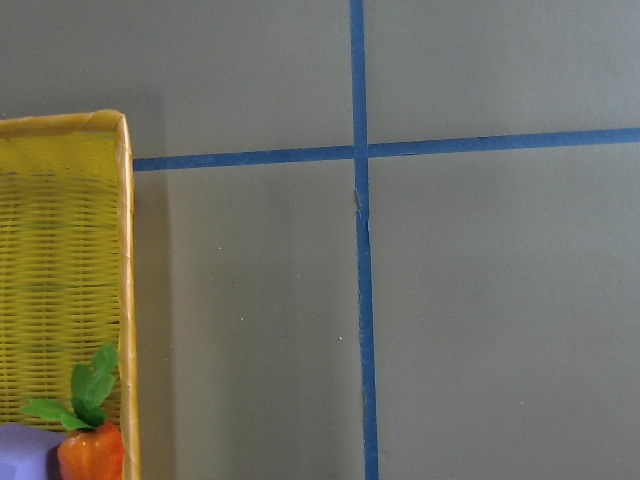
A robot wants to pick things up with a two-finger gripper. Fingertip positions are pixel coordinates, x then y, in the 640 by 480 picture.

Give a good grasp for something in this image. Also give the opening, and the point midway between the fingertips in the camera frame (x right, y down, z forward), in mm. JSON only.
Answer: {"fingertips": [[58, 431], [83, 377]], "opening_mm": 44, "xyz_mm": [-179, 119, 330]}

